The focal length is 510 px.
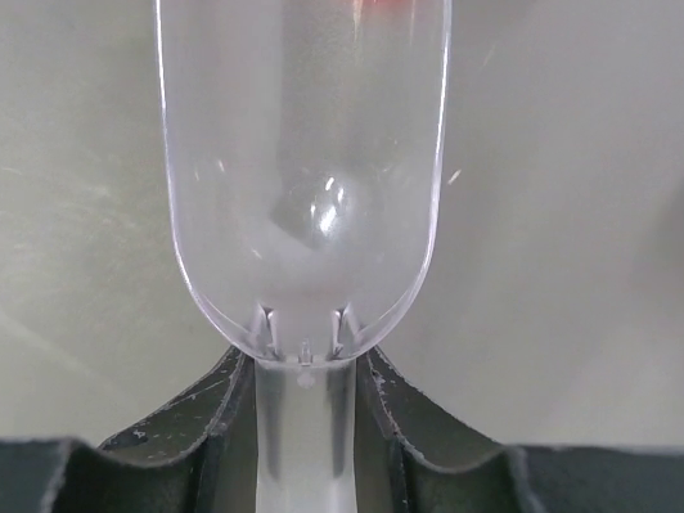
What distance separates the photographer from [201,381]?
0.10m

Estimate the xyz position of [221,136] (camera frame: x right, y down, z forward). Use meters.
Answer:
(-0.043, -0.043, 0.180)

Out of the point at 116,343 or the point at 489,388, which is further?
the point at 489,388

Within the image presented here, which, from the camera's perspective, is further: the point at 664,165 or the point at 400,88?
the point at 664,165

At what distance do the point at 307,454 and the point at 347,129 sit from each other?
12.6cm

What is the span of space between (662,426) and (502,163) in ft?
0.48

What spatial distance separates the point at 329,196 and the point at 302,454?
10.1 cm

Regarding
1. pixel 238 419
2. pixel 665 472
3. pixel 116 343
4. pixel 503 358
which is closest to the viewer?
pixel 665 472

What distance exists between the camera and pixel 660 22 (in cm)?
21.0

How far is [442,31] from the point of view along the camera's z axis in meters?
0.19

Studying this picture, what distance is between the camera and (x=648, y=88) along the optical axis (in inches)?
8.36

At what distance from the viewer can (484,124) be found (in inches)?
7.86

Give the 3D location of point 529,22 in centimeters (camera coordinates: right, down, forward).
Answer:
(7.2, -9.0, 19.9)

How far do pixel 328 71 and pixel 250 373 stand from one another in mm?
119

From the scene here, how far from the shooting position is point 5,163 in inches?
6.59

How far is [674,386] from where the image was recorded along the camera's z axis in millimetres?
231

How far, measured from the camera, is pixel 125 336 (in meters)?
0.18
